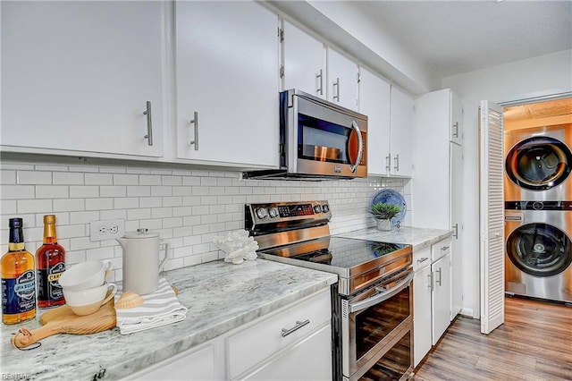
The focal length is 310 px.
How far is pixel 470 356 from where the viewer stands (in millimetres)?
2332

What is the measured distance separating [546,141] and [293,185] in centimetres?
330

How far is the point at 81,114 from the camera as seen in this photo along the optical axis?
3.02 feet

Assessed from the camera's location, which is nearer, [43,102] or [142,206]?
[43,102]

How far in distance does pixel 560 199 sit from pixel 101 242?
14.5ft

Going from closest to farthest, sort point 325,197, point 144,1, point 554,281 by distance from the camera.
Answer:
point 144,1 < point 325,197 < point 554,281

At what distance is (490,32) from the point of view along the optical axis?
2.44 m

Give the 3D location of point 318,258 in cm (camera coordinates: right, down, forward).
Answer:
(17, 35, 162)

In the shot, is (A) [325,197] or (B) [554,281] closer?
(A) [325,197]

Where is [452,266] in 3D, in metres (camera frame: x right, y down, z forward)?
(1.53, 0.69, 2.85)

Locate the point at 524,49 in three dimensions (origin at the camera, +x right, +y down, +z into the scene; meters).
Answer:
(2.10, -1.24, 2.73)

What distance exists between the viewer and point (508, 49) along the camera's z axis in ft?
8.96

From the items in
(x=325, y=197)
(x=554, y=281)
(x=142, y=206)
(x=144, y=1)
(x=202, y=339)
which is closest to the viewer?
(x=202, y=339)

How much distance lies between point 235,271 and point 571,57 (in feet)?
11.2

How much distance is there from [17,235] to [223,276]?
28.2 inches

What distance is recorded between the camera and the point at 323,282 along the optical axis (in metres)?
1.29

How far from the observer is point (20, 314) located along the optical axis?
0.91 metres

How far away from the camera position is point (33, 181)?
42.9 inches

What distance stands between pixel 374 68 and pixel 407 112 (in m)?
0.71

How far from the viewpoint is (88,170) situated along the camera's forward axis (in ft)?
3.98

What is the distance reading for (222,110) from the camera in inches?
50.9

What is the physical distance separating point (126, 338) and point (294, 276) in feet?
2.27

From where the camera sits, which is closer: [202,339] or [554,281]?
[202,339]
